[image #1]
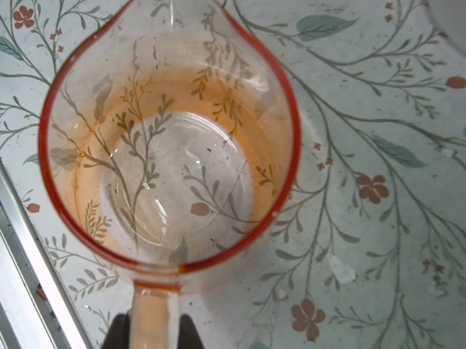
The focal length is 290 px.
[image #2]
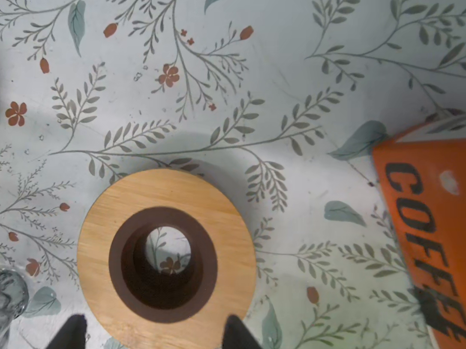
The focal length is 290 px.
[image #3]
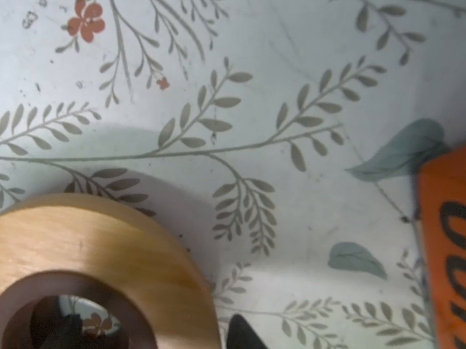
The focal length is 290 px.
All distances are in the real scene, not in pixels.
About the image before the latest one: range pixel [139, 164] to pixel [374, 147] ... 13cm
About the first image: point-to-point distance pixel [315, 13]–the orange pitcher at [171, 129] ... 10cm
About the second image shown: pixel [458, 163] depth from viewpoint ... 14cm
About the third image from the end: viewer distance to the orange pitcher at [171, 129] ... 17cm
